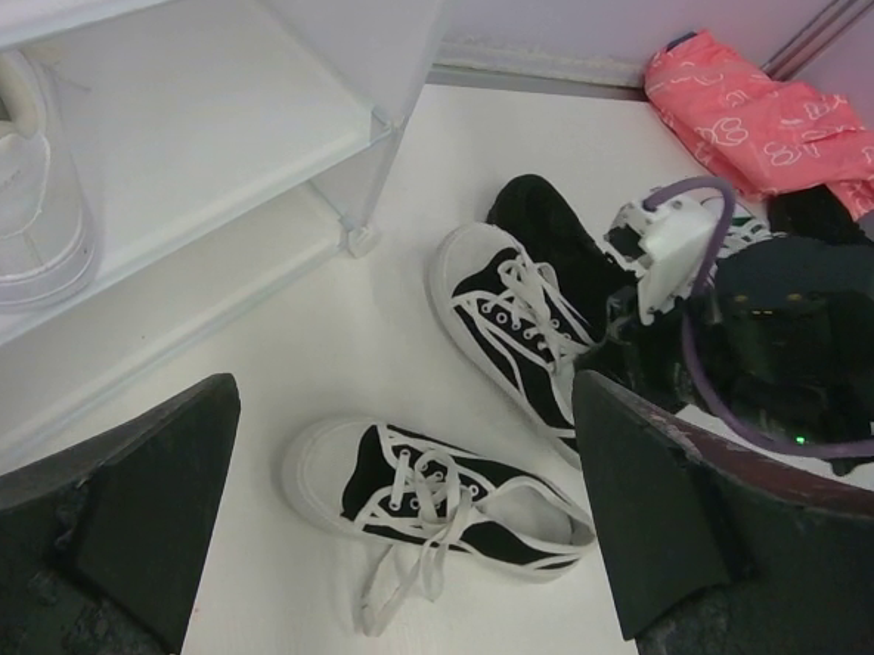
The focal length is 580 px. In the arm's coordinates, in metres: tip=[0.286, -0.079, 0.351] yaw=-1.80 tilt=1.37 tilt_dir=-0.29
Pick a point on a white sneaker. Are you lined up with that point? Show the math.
White sneaker: at (9, 222)
Spot straight below the gripper: (270, 529)
Error right in the picture: about -0.142 m
Error up in the picture: about 0.094 m
Picture right, in the arm's axes = (cos(yaw), sin(yaw)) = (cos(-1.80), sin(-1.80)) = (-0.227, -0.974)
Picture up, in the arm's axes = (-sin(yaw), cos(yaw)) = (0.974, -0.227)
Move = error right * picture right + error up * picture up = -0.142 * (-0.227, -0.974) + 0.094 * (0.974, -0.227) = (0.124, 0.117) m
Goal = tip + move = (0.286, -0.079) + (0.124, 0.117) = (0.410, 0.038) m
Distance to move = sqrt(0.124^2 + 0.117^2) = 0.170 m
Lined up (within 0.02 m)? 0.170 >= 0.02, so no
